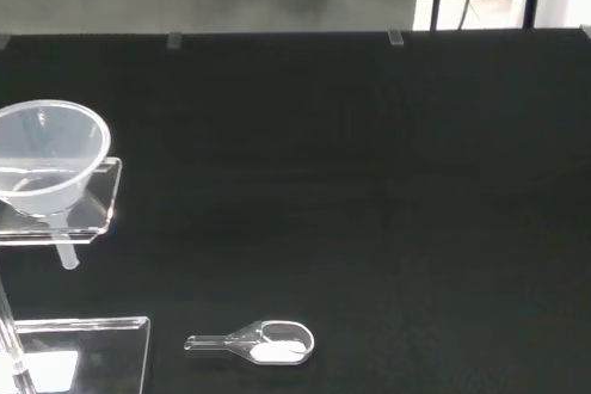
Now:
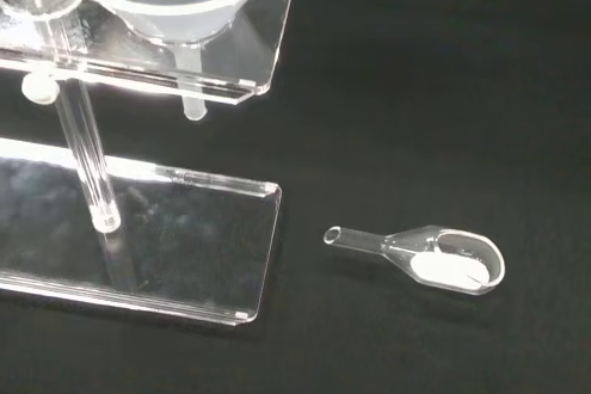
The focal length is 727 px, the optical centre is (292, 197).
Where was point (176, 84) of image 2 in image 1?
[50, 237]
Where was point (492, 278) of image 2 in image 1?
[307, 350]
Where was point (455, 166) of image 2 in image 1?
[276, 281]
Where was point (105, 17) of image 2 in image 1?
[2, 207]
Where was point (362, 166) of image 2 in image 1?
[208, 293]
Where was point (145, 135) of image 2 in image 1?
[41, 301]
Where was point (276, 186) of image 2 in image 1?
[145, 318]
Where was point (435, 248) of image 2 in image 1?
[265, 338]
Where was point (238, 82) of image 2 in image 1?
[88, 229]
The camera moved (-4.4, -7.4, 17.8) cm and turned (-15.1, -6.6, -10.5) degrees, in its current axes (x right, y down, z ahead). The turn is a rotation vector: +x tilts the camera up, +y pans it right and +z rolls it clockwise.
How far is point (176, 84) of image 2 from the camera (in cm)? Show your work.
Match in image 1: (50, 237)
Lens distortion: small
With the camera's turn undone = (50, 237) rotated by (15.1, 6.6, 10.5) degrees = (149, 8)
Parallax in y = 8 − 84 = -76 px
Pixels from centre = 8 − 197 = -189 px
Depth = (focal length × move down − pixels from centre × move ahead) ÷ parallax = (727 × (-7.4) − (-189) × 17.8) ÷ (-76) = (-5379.8 − (-3364.2)) ÷ (-76) = -2015.6 ÷ (-76) = 26.5 cm
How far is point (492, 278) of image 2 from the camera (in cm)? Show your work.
Match in image 1: (307, 350)
Lens distortion: small
With the camera's turn undone = (307, 350) rotated by (15.1, 6.6, 10.5) degrees = (380, 165)
Parallax in y = 165 − 278 = -113 px
Pixels from centre = 165 − 197 = -32 px
Depth = (focal length × move down − pixels from centre × move ahead) ÷ parallax = (727 × (-7.4) − (-32) × 17.8) ÷ (-113) = (-5379.8 − (-569.6)) ÷ (-113) = -4810.2 ÷ (-113) = 42.6 cm
